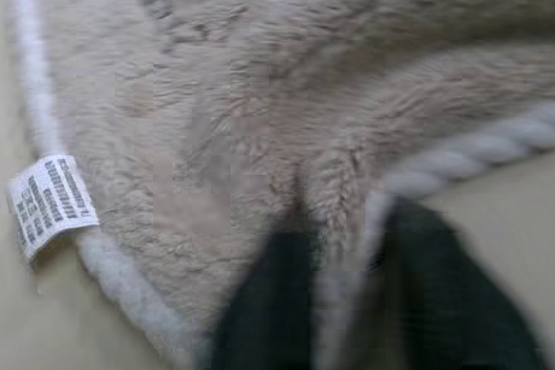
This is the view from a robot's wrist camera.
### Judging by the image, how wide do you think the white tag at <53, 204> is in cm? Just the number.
1.6

